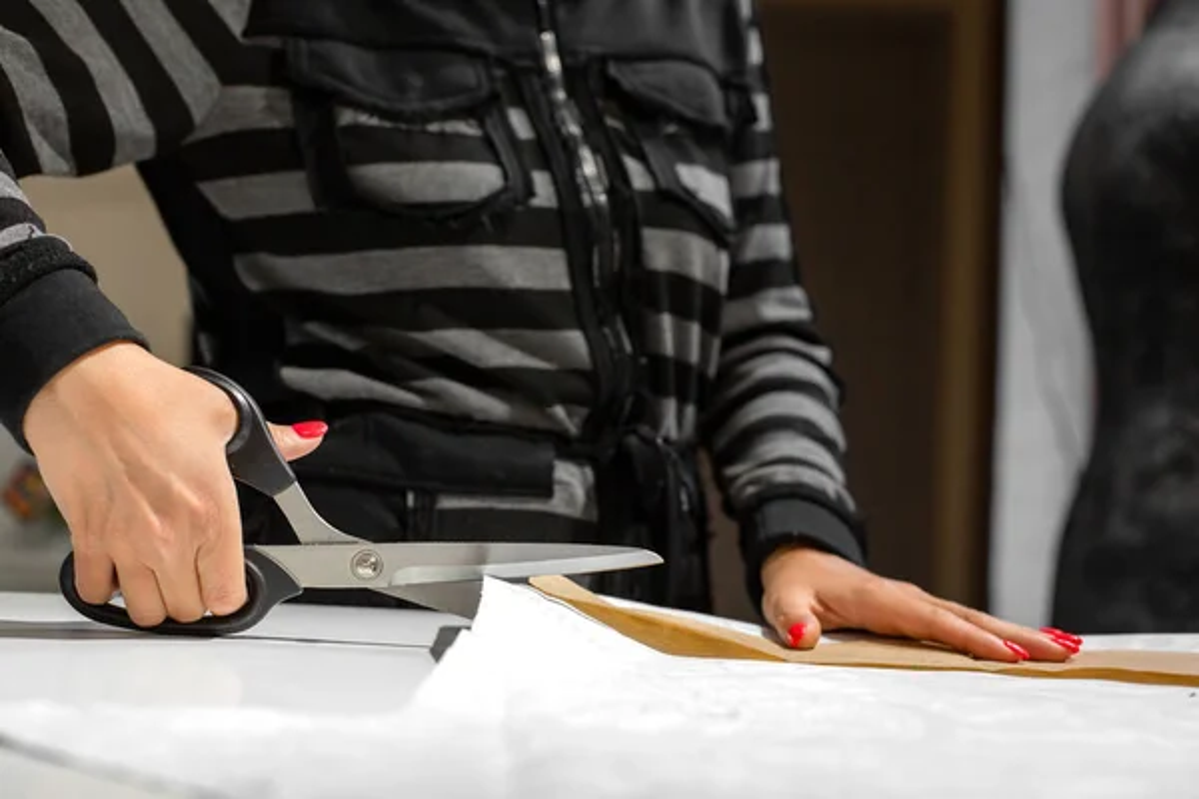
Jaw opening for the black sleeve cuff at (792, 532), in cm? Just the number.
6.6

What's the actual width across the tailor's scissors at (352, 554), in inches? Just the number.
3.4

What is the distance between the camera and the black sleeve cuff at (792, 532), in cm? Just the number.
111.8

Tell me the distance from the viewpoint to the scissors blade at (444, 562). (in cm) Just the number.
88.8

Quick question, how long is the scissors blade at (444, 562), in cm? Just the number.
17.3

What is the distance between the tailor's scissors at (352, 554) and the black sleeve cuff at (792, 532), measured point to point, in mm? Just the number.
323

